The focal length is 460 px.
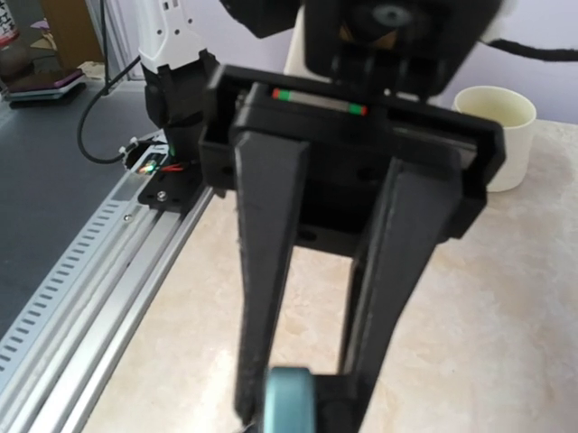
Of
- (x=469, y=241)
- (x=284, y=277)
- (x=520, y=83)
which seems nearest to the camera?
(x=284, y=277)

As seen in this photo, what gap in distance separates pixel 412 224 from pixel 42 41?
3.15 m

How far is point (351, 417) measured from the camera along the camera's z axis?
105 mm

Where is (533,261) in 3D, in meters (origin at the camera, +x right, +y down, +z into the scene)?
(0.242, 0.043, 0.414)

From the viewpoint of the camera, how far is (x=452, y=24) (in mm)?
73

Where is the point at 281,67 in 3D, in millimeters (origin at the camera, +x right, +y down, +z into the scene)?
(-5, -238, 714)

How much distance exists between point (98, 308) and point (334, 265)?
0.23 m

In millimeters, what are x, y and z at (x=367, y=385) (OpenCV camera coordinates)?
(21, 43, 111)

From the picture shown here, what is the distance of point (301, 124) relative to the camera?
0.13 m

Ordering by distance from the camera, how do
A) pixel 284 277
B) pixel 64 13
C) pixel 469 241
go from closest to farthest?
1. pixel 284 277
2. pixel 469 241
3. pixel 64 13

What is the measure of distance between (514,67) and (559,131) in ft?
0.36

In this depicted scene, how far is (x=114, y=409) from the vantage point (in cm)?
35.2

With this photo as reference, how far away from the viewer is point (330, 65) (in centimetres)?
9.5

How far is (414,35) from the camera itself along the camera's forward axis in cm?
7.7

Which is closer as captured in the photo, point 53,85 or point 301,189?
point 301,189

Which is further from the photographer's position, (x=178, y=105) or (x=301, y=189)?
(x=178, y=105)

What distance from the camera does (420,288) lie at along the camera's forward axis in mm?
408

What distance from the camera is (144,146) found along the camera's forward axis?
0.62m

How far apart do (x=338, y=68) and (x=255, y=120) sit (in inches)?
1.60

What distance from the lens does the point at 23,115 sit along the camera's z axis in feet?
2.41

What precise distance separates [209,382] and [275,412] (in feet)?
1.04

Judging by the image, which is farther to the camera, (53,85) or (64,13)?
(64,13)

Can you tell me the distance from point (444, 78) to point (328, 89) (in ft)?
0.18
